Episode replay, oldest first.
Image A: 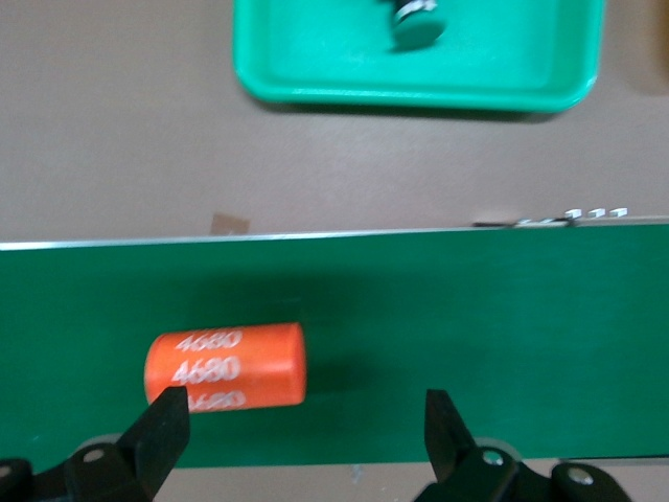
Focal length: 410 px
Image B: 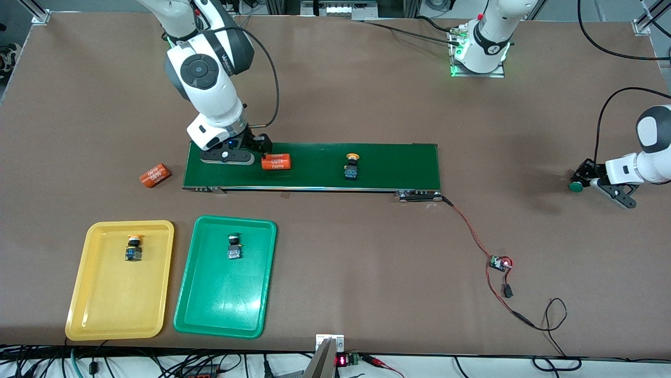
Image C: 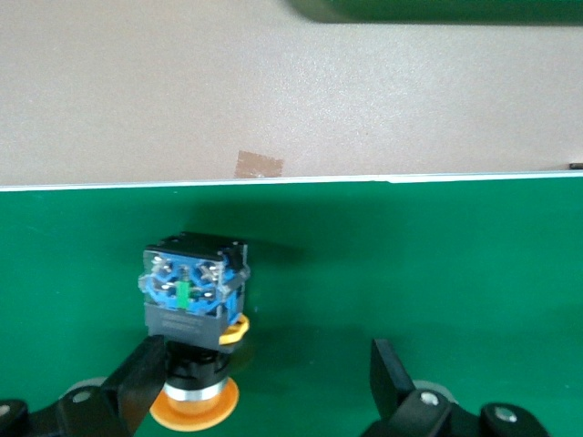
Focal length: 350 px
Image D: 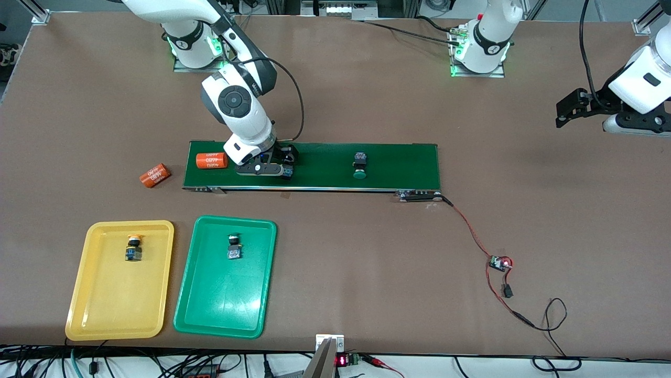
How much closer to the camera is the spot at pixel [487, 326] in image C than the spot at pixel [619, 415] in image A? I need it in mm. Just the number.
97
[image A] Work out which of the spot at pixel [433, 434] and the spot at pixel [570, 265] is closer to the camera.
spot at pixel [433, 434]
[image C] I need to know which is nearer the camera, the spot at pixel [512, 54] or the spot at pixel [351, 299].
spot at pixel [351, 299]
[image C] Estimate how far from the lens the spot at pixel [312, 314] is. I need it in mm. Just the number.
163
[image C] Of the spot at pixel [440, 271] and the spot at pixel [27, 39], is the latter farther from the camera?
yes
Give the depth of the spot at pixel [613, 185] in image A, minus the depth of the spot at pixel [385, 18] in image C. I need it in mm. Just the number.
104
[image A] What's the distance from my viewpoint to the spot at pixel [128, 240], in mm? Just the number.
317
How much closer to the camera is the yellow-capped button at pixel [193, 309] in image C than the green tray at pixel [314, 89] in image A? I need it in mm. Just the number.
140
